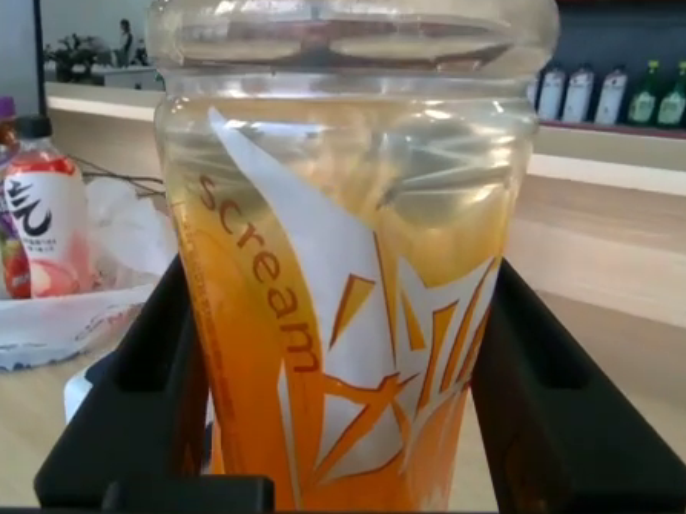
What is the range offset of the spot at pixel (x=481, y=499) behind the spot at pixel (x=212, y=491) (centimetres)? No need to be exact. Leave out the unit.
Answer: 27
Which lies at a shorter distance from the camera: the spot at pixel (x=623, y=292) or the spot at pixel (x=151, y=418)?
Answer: spot at pixel (x=151, y=418)
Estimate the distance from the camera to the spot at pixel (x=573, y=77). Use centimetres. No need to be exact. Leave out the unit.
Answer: 182
